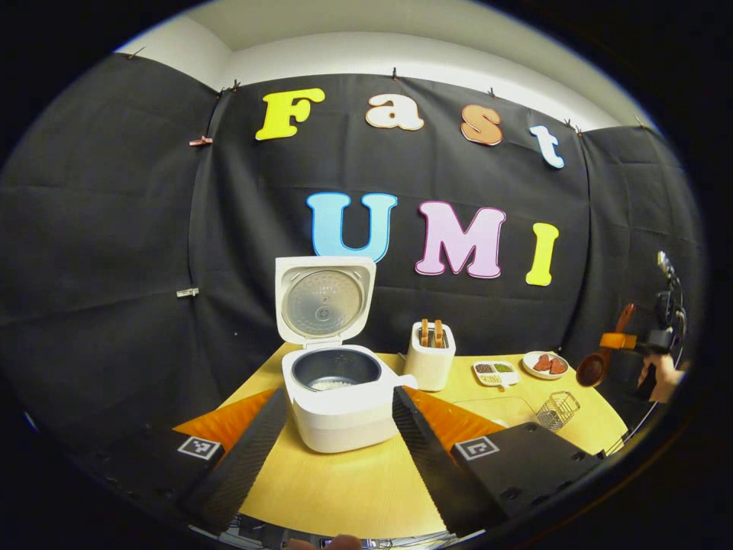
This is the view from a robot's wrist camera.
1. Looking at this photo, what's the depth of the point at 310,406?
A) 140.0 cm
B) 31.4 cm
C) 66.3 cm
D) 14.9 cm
B
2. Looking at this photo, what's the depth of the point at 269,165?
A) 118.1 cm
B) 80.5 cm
B
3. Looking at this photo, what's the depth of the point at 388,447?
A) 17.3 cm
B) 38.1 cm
B
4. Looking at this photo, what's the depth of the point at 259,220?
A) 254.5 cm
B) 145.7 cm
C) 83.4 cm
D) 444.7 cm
C
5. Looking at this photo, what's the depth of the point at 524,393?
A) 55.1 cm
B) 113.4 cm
A
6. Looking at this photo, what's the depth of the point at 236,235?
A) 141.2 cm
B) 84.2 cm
B
